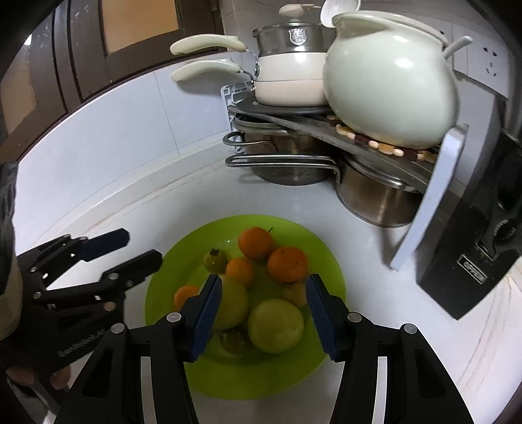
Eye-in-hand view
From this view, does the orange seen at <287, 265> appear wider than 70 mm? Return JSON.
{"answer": false}

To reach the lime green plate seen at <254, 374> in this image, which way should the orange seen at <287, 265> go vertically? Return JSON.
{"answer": "down"}

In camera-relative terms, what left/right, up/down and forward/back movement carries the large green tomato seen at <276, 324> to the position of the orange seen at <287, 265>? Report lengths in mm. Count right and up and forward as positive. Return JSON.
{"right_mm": 13, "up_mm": 38, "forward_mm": 48}

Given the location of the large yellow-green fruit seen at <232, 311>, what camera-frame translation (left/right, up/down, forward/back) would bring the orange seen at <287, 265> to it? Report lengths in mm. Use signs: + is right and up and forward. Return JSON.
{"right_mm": -48, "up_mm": -32, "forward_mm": -36}

